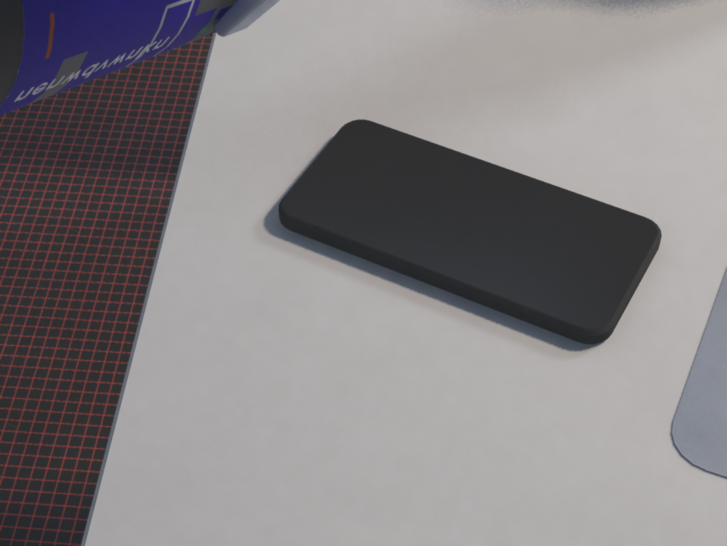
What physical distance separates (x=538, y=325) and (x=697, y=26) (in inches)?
8.67

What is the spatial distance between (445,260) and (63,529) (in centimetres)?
72.5

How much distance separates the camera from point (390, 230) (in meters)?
0.596

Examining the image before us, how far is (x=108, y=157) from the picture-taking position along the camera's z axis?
1531mm

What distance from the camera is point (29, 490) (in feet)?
4.059

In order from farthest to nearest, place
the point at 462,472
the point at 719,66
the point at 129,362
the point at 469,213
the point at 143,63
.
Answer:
the point at 143,63
the point at 719,66
the point at 469,213
the point at 129,362
the point at 462,472

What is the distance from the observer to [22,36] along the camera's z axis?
0.277 meters

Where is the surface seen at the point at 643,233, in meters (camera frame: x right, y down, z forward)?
(0.118, -0.017, 0.594)

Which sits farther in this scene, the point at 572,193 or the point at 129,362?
the point at 572,193

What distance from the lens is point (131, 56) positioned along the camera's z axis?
0.320 m

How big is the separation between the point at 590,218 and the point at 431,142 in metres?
0.082

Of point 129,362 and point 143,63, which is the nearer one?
point 129,362

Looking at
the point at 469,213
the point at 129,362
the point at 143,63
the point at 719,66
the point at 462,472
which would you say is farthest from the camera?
the point at 143,63

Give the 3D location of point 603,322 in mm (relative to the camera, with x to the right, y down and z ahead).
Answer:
(96, 20, 561)

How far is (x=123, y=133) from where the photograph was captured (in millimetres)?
1558

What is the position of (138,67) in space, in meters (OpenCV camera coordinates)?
(-0.260, -0.237, 1.635)

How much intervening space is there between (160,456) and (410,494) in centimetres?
9.4

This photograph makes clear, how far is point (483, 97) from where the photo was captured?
0.668 metres

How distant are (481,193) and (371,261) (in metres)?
0.059

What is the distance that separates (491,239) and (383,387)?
0.086 metres

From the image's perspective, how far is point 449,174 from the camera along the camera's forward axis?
620mm

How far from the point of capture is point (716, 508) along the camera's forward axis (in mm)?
511

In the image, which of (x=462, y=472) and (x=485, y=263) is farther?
(x=485, y=263)
